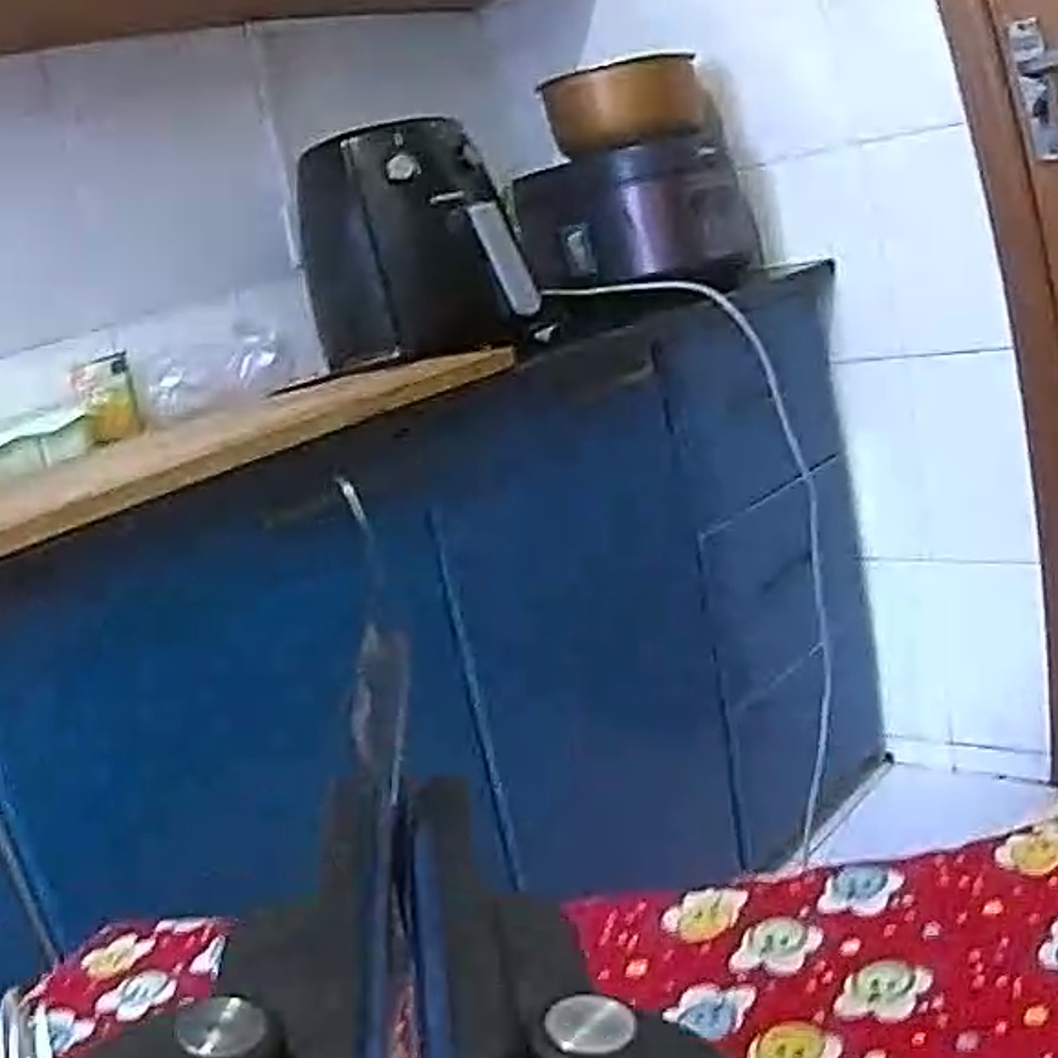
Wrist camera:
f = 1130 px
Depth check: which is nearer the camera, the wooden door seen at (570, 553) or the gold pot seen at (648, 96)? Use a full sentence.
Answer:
Of the wooden door seen at (570, 553) and the gold pot seen at (648, 96), the lower depth value goes to the wooden door.
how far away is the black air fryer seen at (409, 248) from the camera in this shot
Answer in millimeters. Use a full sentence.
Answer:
The distance from the camera to the black air fryer seen at (409, 248) is 1261 mm.
